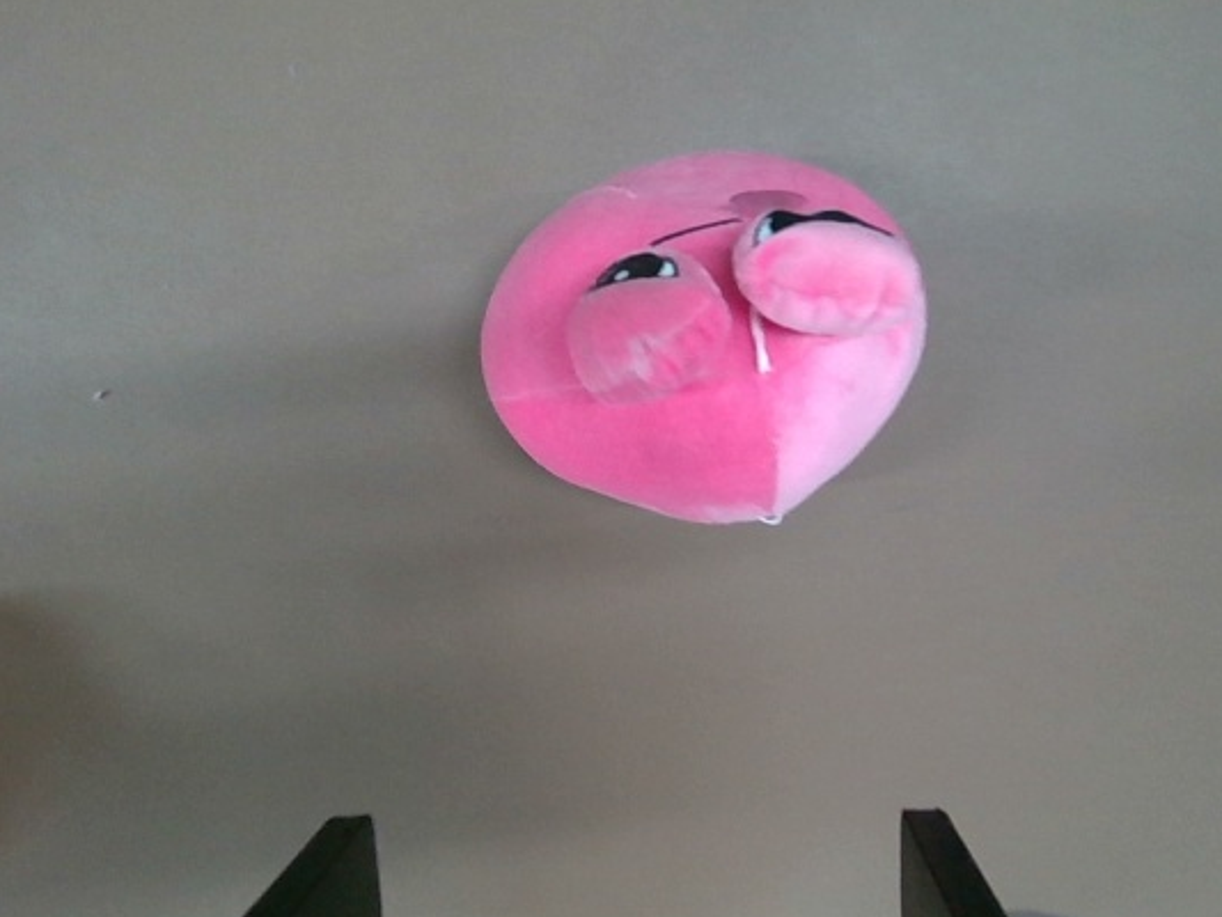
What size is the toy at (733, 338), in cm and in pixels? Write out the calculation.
Actual size ≈ 16.3 cm
Edge pixels: (509, 263), (901, 394)
Apparent size = √((901 − 509)² + (394 − 263)²) = 413 px
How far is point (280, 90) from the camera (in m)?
0.404
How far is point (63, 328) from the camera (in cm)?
43.3
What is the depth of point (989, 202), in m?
0.424
